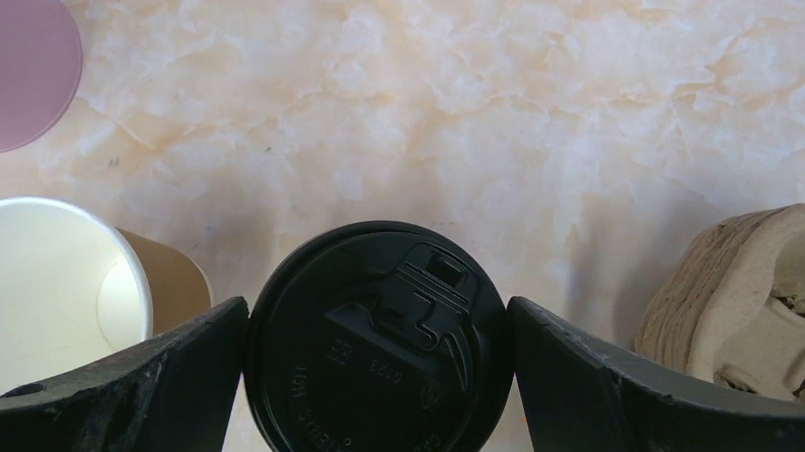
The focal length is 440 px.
| the black lid fingertip range (centimetres) | 2.7 |
| fingertips to the cup seen at 74,288 (centimetres) | 16.6 |
